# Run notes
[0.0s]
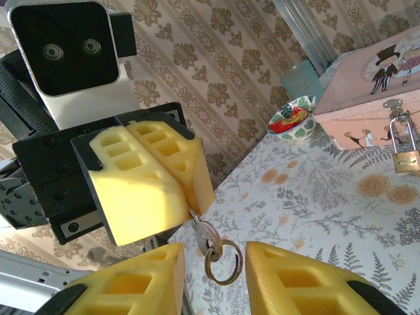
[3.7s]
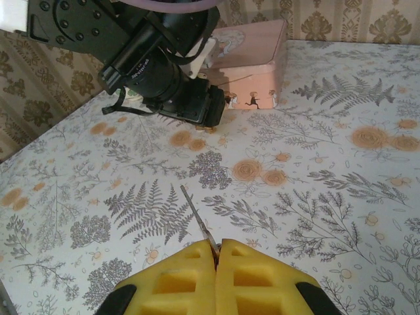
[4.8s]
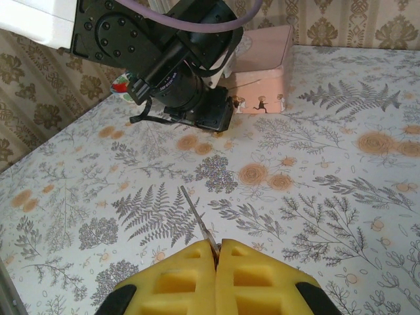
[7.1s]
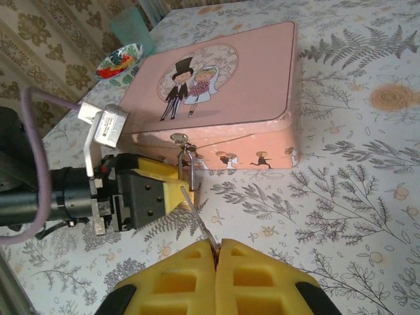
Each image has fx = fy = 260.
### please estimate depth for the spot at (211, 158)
~31.3 cm

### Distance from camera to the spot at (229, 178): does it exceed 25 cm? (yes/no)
yes

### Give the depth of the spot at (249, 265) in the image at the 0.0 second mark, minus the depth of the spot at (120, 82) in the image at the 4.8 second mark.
-53.4 cm

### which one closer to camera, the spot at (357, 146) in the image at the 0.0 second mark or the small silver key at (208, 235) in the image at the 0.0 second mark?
the small silver key at (208, 235) in the image at the 0.0 second mark

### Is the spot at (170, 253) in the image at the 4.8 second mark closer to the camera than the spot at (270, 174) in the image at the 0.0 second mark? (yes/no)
yes

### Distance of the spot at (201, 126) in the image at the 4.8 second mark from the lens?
~36.1 cm

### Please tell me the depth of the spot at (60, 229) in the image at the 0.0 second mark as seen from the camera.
~14.9 cm

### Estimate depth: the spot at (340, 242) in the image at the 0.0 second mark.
~32.7 cm

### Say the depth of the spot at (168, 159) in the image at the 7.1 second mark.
~33.8 cm

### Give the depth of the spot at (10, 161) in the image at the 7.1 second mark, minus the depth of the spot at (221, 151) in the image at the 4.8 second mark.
-20.9 cm

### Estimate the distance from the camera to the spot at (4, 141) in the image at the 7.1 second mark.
~20.7 cm

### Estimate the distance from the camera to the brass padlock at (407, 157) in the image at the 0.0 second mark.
~32.2 cm

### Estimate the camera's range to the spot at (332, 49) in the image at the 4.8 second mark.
~55.8 cm

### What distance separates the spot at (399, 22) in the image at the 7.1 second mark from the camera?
~37.3 cm

